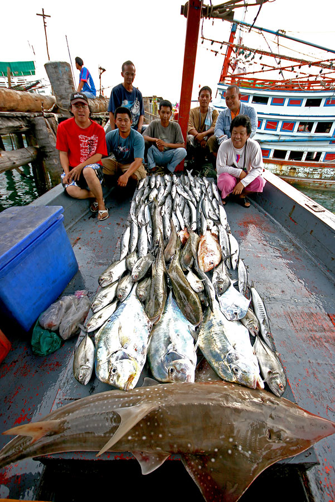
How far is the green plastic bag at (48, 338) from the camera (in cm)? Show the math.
Opposite edges: (38, 320), (38, 355)
True size ≈ 31.1 cm
Size in pixels = 355 − 320 = 35 px
Focal length ≈ 220 px
Distance from the camera = focal length × true size ÷ size in pixels = 220 × 31.1 ÷ 35 = 195.5 cm
